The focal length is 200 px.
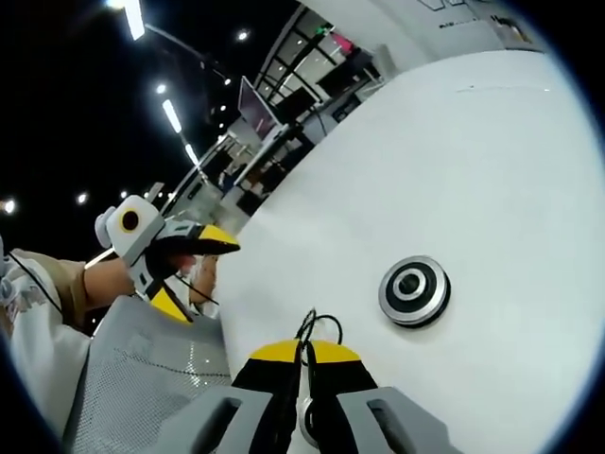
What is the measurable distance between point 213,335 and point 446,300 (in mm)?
312

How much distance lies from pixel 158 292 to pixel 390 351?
0.191m

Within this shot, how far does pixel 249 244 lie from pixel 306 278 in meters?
0.245

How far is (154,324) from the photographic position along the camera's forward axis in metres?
0.222

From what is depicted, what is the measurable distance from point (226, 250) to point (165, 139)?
382.0 cm

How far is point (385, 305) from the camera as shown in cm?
10.4

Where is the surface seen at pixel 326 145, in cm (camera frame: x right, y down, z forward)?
(6.1, -26.8, 51.4)

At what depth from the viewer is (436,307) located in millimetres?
82

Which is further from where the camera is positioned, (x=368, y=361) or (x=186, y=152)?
(x=186, y=152)

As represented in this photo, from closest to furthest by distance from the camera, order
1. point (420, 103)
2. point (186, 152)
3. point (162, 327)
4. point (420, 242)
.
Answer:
point (420, 242) < point (162, 327) < point (420, 103) < point (186, 152)

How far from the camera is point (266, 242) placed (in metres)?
0.346

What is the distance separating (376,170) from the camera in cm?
24.2

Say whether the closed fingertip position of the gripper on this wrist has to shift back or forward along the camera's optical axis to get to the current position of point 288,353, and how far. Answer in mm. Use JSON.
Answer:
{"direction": "back", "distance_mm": 44}

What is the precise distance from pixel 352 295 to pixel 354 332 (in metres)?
0.032

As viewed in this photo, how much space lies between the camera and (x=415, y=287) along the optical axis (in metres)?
0.096

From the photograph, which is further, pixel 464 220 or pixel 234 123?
pixel 234 123

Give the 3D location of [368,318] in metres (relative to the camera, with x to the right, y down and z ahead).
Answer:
(0.044, 0.054, 0.126)

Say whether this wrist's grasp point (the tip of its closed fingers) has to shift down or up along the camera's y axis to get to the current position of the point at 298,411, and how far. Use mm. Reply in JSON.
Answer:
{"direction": "down", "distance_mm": 61}

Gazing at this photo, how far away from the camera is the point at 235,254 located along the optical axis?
0.436 m

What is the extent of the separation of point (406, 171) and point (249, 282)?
26.5cm

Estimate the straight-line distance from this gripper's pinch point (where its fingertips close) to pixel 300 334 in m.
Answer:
0.034

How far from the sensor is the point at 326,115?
1.623 metres

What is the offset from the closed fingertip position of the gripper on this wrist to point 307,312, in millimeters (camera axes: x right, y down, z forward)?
(-1, 2, 45)

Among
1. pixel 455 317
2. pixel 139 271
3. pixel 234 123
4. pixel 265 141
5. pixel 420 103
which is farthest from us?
pixel 234 123

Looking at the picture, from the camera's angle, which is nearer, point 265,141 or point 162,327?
point 162,327

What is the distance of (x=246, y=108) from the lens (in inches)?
25.55

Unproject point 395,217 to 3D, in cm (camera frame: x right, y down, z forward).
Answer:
(8.3, -2.1, 16.8)
